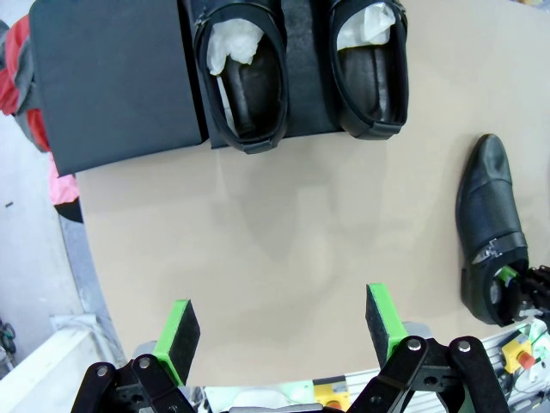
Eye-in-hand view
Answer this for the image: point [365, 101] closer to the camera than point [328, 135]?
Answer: yes
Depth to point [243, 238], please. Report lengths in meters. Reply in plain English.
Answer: 0.421 metres.
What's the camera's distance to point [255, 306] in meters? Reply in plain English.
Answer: Its depth is about 0.438 metres.
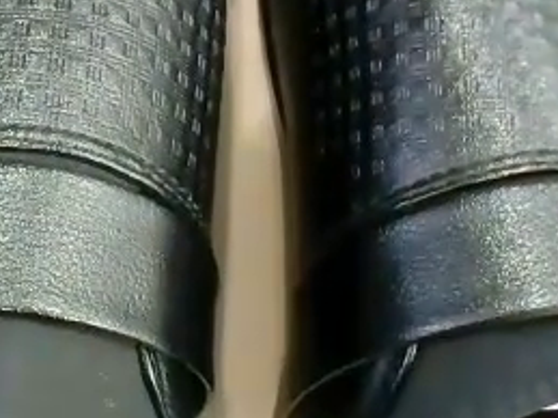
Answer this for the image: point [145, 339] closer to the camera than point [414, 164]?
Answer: yes
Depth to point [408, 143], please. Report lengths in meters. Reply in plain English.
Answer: 0.135 metres.
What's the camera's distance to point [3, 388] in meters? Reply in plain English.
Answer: Its depth is about 0.094 metres.
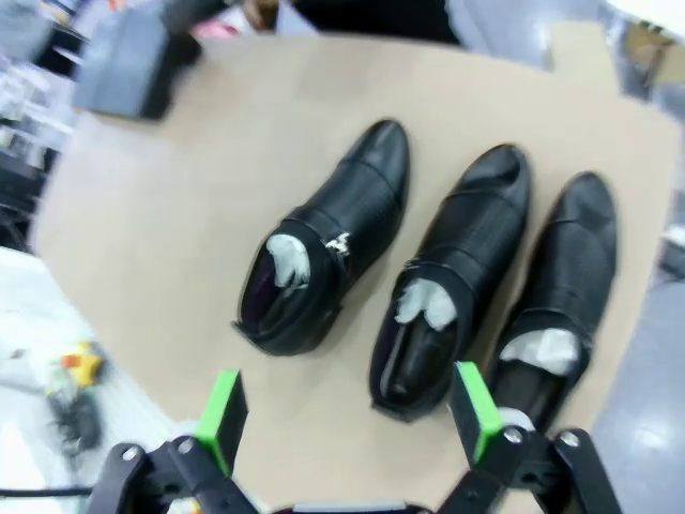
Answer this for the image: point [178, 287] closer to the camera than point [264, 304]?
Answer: no
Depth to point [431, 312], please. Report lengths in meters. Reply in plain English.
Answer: 0.279 metres.
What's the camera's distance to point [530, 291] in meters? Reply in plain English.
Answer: Its depth is about 0.278 metres.
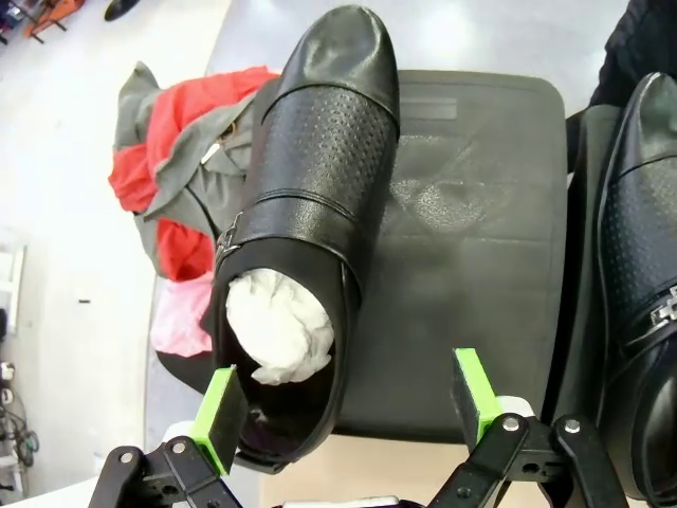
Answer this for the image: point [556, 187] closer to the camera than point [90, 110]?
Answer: yes
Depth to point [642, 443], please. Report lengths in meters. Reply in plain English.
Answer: 0.142 metres.
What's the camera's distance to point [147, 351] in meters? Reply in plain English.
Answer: Its depth is about 1.394 metres.
